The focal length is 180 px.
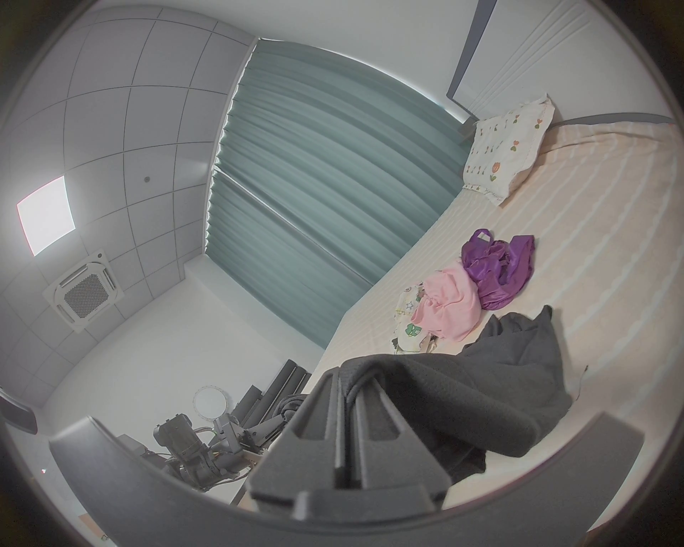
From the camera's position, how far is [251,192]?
6.454 feet

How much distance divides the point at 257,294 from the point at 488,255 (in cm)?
315.1

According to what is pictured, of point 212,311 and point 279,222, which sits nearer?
point 279,222

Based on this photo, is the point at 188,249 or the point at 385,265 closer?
the point at 385,265

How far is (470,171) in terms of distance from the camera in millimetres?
811

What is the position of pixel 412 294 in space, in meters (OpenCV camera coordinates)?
(0.223, 0.065, 0.558)

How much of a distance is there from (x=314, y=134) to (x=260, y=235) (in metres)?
1.38

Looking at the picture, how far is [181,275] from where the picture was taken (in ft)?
8.75

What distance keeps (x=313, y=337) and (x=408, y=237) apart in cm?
224.6

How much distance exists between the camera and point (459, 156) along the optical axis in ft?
3.85

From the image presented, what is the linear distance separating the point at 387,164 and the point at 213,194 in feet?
7.81

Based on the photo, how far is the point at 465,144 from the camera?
111.0cm

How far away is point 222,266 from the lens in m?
2.92

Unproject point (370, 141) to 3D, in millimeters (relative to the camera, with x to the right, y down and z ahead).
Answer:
(244, -1113, 1349)

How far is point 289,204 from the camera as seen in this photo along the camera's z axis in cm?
190.1

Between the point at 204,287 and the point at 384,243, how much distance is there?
2.86m

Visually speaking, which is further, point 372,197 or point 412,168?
point 372,197

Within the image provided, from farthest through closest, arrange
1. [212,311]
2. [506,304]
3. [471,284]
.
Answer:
[212,311], [471,284], [506,304]

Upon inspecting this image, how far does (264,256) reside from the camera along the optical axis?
2.43m

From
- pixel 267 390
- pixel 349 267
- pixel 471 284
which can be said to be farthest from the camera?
pixel 267 390

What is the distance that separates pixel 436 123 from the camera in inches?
43.61

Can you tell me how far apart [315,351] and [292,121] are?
3133mm

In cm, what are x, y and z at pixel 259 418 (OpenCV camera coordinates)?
(-106.6, 187.3, 189.2)
